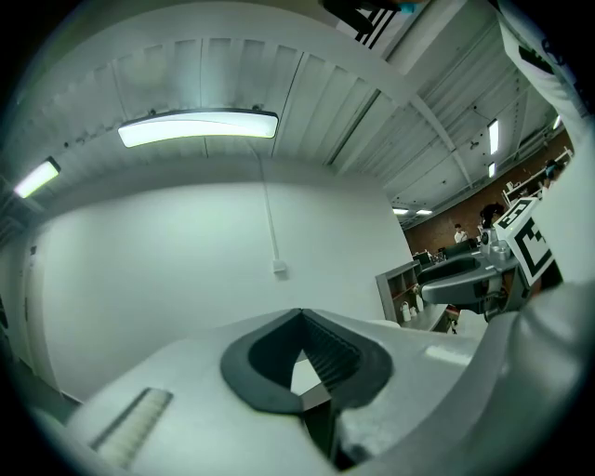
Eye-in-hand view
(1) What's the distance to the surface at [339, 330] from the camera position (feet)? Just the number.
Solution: 0.2
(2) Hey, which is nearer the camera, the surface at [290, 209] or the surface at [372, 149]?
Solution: surface at [290, 209]
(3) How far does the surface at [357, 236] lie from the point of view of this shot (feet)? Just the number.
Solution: 4.9
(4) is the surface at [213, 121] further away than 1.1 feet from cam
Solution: Yes.
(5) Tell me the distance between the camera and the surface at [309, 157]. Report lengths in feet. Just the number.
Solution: 5.2
